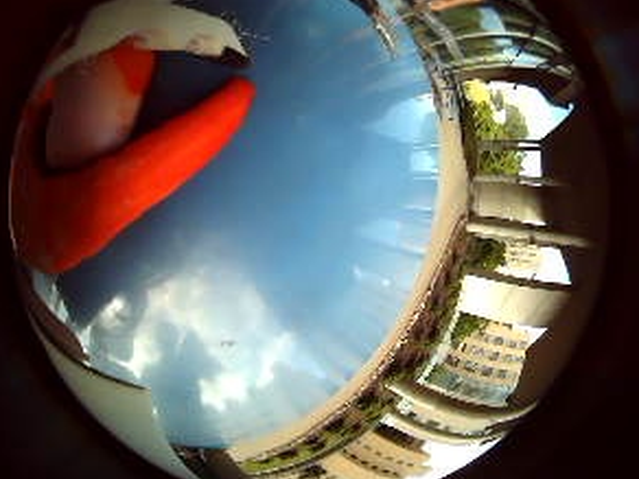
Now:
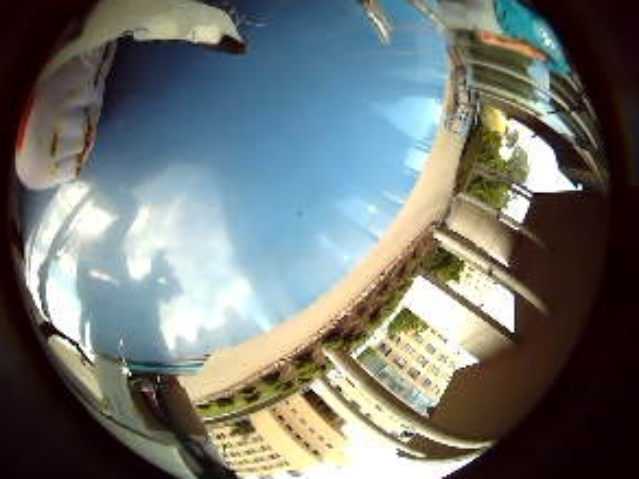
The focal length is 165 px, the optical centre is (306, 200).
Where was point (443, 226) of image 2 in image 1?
[471, 216]
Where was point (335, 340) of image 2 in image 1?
[397, 372]
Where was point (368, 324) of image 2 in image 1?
[429, 344]
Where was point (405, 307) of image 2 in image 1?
[462, 311]
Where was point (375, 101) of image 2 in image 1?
[314, 101]
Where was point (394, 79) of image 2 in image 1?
[342, 59]
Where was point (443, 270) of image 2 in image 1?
[487, 258]
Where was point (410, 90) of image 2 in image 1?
[378, 72]
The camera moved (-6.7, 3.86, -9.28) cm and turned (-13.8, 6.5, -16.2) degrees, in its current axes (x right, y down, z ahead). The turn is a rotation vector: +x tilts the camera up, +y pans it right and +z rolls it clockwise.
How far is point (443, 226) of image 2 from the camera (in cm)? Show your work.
Match in image 1: (471, 216)
Lens distortion: too large to triangulate
Depth by eye ≈ 674.3 cm
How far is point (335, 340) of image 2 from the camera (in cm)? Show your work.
Match in image 1: (397, 372)
Lens distortion: too large to triangulate
Depth by eye ≈ 390.1 cm
